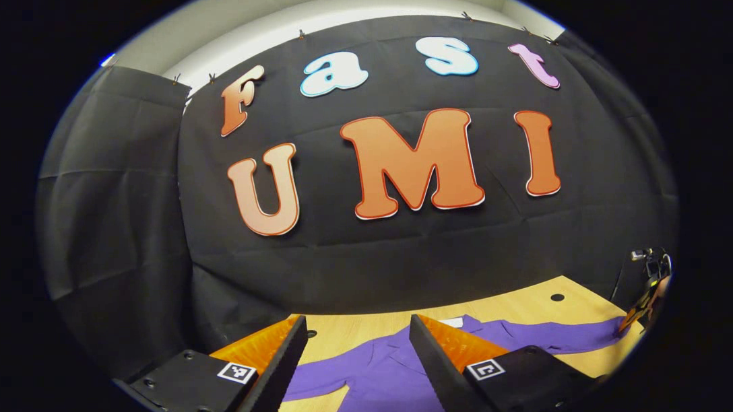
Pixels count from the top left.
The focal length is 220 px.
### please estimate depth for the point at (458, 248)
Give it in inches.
24.7 inches

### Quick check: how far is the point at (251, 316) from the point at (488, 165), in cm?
115.6 centimetres

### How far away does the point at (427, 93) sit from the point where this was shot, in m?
0.563 metres

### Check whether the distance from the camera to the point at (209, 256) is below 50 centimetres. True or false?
false

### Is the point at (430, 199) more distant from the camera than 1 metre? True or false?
false

